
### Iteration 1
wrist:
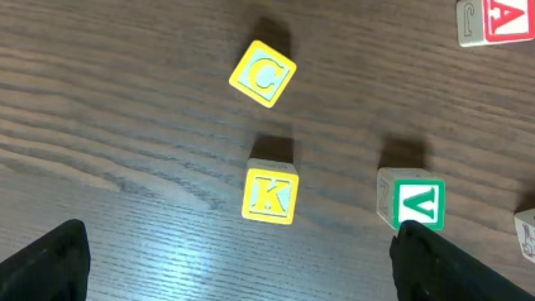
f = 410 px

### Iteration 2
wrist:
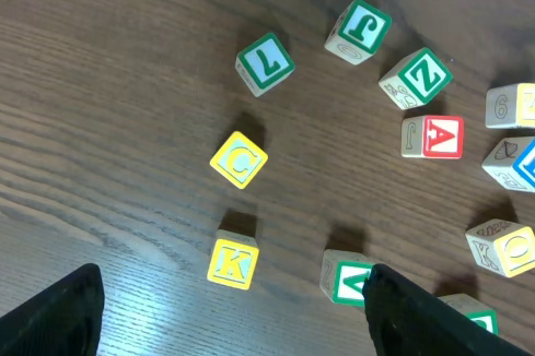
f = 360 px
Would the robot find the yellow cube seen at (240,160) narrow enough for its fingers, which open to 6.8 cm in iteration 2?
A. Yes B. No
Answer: A
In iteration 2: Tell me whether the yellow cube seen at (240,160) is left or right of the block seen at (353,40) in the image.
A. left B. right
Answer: A
